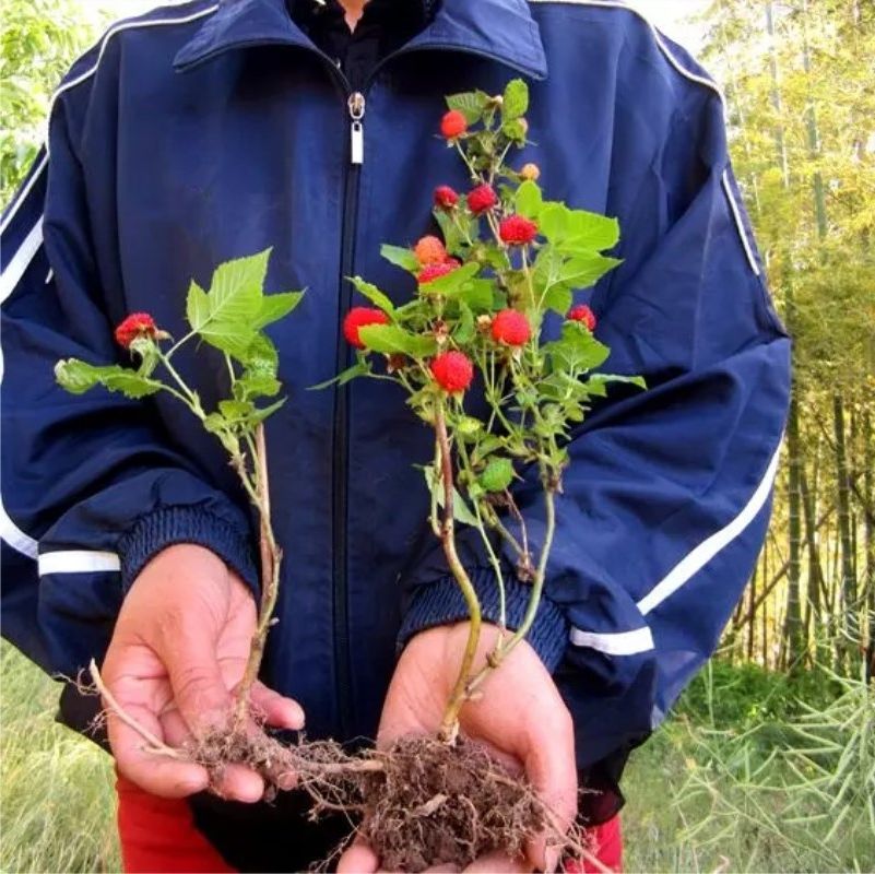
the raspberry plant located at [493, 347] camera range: 99.4 cm
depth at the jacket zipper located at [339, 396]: 112.4 cm
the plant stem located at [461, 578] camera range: 99.3 cm
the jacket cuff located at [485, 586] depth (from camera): 104.1 cm
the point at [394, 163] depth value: 113.4 cm
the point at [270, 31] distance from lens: 113.0 cm
